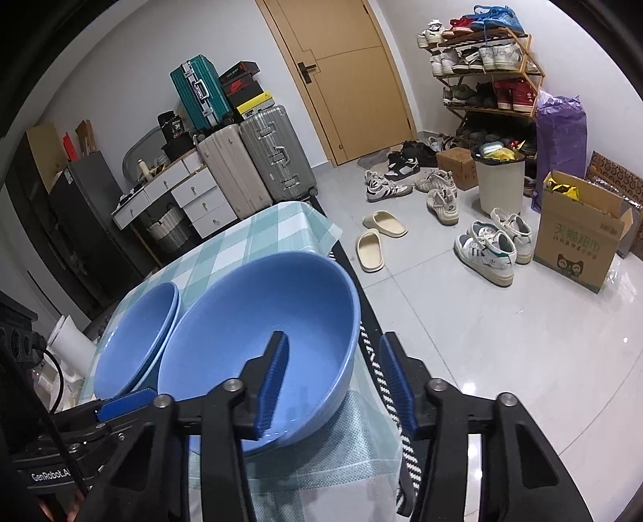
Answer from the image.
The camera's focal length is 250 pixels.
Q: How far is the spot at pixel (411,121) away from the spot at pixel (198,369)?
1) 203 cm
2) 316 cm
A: 2)
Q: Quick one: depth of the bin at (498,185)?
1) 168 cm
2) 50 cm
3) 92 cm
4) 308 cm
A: 3)
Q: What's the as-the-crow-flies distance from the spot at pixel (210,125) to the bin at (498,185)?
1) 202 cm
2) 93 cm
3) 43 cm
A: 1)
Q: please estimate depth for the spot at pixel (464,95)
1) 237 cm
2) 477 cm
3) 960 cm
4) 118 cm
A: 4)
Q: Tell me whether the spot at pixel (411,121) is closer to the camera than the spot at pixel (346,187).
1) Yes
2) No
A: 2)
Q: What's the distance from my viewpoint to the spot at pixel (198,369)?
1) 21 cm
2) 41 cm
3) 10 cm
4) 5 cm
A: 1)
